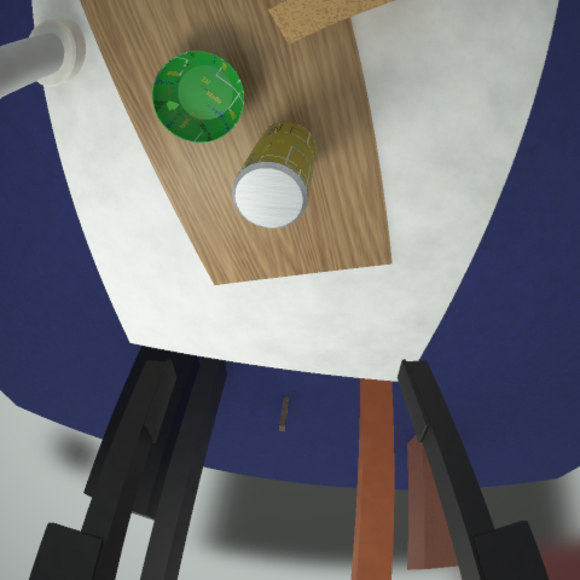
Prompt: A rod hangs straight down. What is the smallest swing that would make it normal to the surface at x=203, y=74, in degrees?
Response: about 0°

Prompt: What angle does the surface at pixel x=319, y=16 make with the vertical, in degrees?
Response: about 90°

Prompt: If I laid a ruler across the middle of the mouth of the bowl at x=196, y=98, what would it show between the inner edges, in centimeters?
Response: about 10.0 centimeters

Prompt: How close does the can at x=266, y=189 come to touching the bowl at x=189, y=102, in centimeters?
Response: about 2.9 centimeters

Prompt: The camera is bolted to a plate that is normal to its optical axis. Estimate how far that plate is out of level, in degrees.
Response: about 45°

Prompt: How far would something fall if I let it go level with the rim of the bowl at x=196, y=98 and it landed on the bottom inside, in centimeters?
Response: about 2.6 centimeters

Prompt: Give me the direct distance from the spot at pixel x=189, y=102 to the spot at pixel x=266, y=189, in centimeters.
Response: about 16.6 centimeters

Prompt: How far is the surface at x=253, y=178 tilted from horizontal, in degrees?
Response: about 2°

